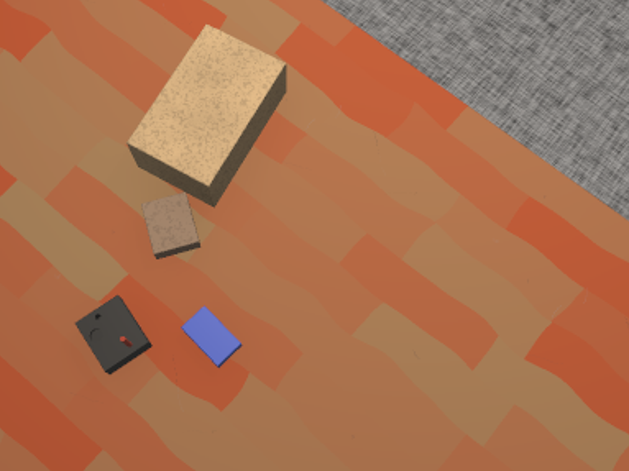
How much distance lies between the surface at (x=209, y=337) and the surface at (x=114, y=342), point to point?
around 10 centimetres
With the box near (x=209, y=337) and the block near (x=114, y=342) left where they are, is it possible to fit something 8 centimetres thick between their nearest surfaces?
no
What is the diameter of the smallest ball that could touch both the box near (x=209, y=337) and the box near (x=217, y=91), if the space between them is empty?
around 12 centimetres
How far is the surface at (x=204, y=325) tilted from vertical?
around 90 deg
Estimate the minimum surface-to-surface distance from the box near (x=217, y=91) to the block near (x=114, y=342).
around 15 centimetres
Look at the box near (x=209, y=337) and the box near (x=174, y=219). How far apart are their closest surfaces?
around 7 centimetres
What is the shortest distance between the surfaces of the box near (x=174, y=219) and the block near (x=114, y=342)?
around 6 centimetres
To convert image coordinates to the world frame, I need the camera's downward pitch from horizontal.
around 73 deg
